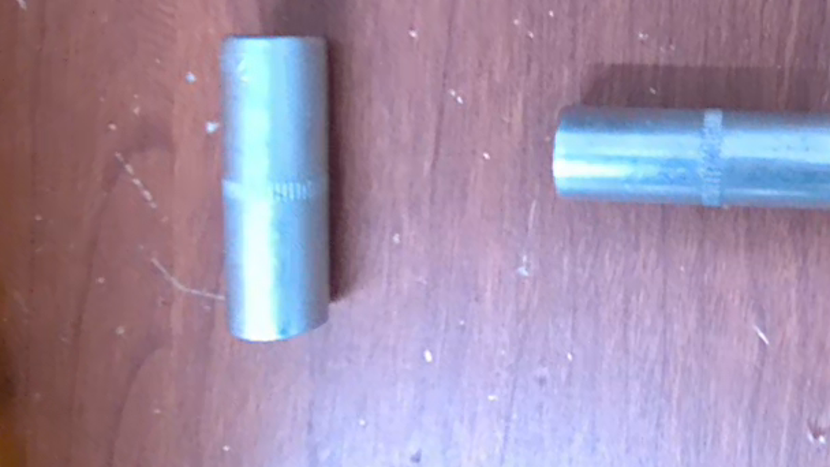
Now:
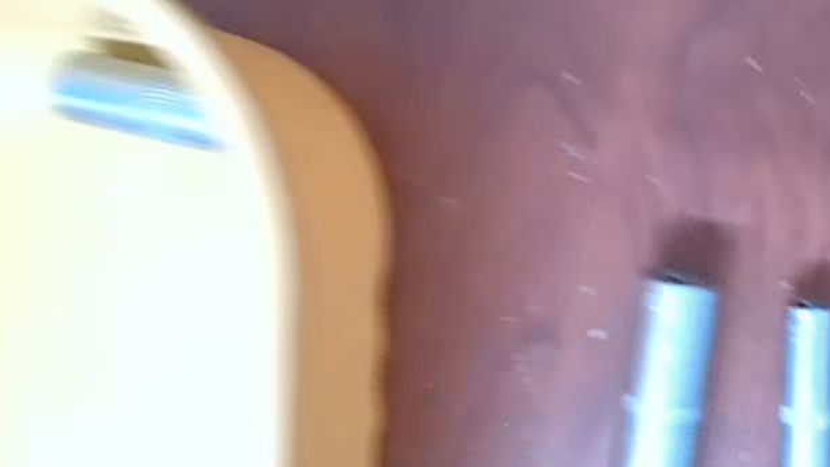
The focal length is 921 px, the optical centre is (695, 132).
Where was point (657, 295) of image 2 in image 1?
[239, 58]
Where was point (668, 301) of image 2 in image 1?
[251, 62]
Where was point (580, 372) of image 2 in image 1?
[200, 173]
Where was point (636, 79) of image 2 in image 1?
out of view
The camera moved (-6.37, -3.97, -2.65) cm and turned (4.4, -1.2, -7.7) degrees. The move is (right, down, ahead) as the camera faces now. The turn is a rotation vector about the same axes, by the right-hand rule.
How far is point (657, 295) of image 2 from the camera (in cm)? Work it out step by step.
In image 1: (239, 58)
Lens distortion: small, but non-square pixels can throw off triangulation
Depth by eye ≈ 18.2 cm
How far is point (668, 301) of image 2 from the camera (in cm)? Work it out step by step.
In image 1: (251, 62)
Lens distortion: small, but non-square pixels can throw off triangulation
Depth by eye ≈ 18.1 cm
